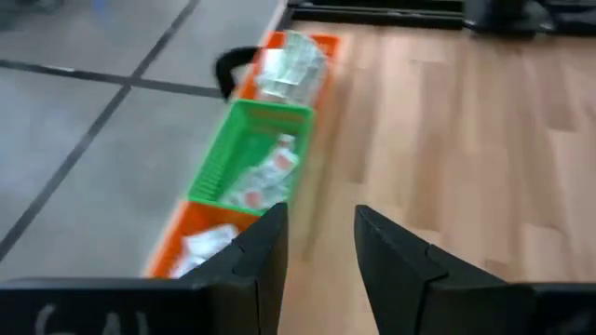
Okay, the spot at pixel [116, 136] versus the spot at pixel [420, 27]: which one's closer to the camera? spot at pixel [420, 27]
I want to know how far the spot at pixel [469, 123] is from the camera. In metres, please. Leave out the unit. 0.4
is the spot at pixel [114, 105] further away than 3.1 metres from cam no
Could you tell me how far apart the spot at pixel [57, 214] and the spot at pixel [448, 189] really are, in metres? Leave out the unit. 1.7
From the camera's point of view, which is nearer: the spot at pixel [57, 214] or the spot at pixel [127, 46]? spot at pixel [57, 214]
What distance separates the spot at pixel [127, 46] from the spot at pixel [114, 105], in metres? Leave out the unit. 0.5
